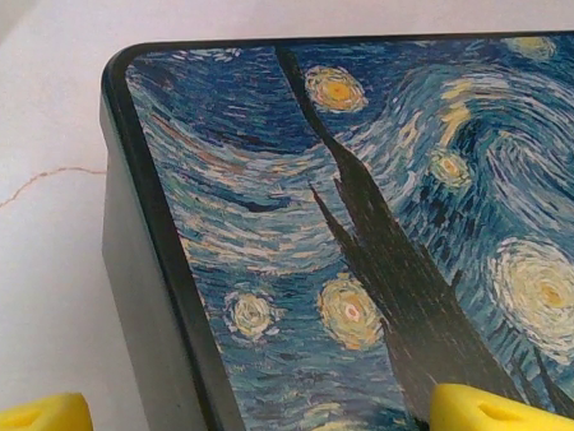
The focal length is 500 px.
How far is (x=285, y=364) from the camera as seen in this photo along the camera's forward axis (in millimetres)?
88

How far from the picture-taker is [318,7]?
30.4 cm

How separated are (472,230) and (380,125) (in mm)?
34

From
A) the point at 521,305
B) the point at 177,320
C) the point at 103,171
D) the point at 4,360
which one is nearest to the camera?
the point at 177,320

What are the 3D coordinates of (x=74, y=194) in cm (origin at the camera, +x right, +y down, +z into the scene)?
(-8.1, -0.8, 18.6)

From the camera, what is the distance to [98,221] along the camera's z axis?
7.22 inches

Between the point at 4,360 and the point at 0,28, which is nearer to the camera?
the point at 4,360

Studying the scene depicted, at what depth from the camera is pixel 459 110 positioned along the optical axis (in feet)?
0.476

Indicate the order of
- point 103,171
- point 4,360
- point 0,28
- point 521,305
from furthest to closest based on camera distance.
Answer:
point 0,28 → point 103,171 → point 4,360 → point 521,305

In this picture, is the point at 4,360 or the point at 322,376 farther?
the point at 4,360

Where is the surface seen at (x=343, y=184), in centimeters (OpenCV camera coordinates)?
(1.3, -0.7, 11.6)

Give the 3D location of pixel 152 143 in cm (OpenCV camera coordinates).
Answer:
(-2.8, -1.5, 10.4)

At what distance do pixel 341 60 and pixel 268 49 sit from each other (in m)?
0.021

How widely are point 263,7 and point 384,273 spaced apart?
225 millimetres

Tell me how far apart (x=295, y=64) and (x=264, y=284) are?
0.210 ft

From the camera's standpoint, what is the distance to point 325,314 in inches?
3.80

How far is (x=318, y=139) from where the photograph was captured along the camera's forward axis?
0.121 m

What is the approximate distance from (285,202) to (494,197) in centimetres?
5.8

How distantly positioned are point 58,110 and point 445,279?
0.169 m

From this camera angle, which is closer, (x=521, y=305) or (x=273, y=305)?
(x=273, y=305)

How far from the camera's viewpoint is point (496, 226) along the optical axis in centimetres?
12.6

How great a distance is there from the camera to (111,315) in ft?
0.547

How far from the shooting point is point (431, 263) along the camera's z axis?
113 mm
